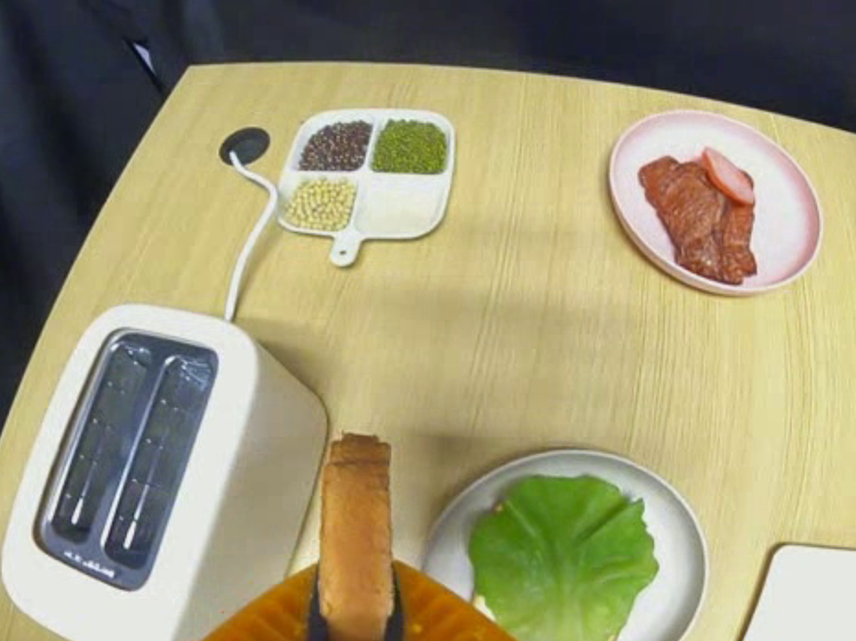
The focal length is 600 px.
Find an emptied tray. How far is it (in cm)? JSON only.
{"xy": [394, 197], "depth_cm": 51.1}
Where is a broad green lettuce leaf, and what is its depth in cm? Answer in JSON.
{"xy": [566, 564], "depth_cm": 34.4}
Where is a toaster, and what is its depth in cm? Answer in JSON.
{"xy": [166, 485], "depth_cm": 28.2}
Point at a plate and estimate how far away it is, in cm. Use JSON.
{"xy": [673, 133], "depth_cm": 48.7}
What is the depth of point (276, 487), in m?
0.349
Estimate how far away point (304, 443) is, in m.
0.384
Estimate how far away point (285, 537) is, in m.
0.379
